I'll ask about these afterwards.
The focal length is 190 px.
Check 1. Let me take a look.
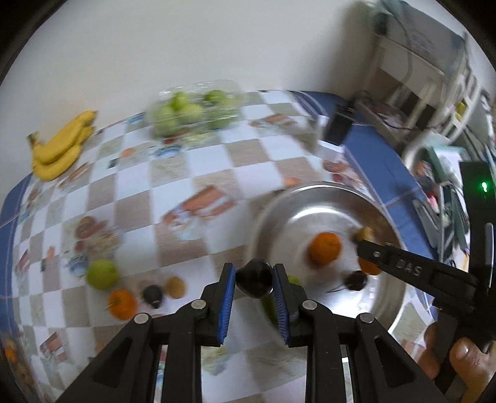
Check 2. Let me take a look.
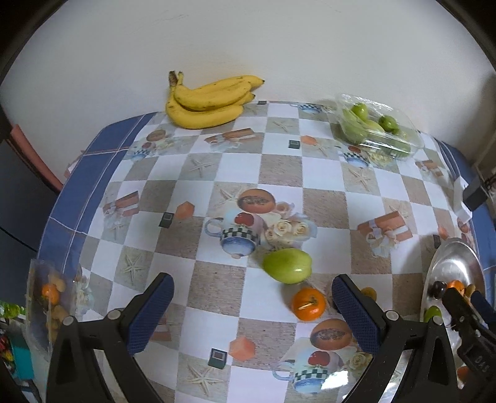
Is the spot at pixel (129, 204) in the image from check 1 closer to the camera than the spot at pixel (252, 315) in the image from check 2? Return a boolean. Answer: False
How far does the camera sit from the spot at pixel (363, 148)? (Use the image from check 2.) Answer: 0.297 metres
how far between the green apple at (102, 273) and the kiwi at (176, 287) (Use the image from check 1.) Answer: 0.097 metres
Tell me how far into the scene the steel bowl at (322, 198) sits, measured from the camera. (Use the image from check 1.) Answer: 0.254 metres
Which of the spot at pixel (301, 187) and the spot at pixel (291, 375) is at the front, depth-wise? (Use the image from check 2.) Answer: The spot at pixel (291, 375)
